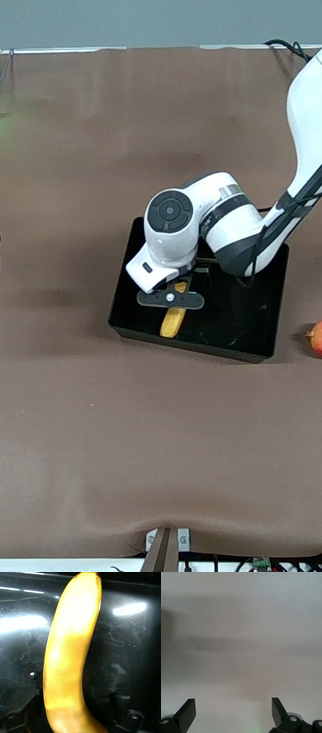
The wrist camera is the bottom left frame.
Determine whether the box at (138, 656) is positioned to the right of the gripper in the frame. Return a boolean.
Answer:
True
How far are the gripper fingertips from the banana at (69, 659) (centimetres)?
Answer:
My estimate: 8.5 cm.
